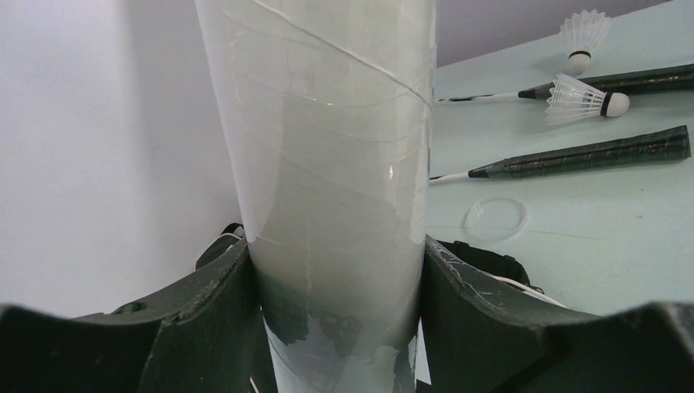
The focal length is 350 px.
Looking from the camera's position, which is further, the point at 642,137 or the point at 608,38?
the point at 608,38

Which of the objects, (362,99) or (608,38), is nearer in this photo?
(362,99)

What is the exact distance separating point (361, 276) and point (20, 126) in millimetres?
653

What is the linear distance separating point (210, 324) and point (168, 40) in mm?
721

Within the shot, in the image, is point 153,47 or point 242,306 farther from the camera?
point 153,47

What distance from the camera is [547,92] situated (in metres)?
0.475

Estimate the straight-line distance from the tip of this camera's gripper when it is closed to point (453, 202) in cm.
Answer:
33.0

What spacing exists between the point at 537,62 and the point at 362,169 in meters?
0.611

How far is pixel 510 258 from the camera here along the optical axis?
1.041ft

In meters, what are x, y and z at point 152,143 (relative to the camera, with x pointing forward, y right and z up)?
(0.635, -0.358, 0.098)

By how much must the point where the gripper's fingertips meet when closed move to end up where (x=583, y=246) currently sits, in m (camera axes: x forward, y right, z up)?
(0.170, 0.216, -0.027)

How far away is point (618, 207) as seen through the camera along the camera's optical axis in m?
0.326

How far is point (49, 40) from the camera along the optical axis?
0.532 m

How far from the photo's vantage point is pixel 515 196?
403 millimetres

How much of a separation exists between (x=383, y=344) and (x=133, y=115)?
662 mm

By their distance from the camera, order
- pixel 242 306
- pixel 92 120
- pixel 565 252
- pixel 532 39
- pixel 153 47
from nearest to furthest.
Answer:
pixel 242 306
pixel 565 252
pixel 92 120
pixel 153 47
pixel 532 39

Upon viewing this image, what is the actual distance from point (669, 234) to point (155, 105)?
0.736 m

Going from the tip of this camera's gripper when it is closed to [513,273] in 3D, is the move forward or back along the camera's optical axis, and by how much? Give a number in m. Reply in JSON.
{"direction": "forward", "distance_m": 0.158}

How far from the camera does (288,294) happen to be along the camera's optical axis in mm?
106

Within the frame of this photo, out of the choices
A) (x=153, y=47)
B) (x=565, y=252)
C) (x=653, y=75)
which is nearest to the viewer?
(x=565, y=252)

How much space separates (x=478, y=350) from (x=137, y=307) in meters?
0.075

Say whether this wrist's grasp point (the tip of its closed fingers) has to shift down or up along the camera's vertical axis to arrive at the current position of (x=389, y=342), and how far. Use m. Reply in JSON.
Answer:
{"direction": "down", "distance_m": 0.030}

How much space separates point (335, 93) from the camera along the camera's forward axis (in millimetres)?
77

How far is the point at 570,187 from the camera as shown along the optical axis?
371 millimetres

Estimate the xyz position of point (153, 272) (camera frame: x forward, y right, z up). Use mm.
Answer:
(637, -358, -136)

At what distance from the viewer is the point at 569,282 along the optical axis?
0.304 metres

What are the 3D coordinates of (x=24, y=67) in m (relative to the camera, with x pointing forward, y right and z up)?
(0.515, -0.480, 0.192)
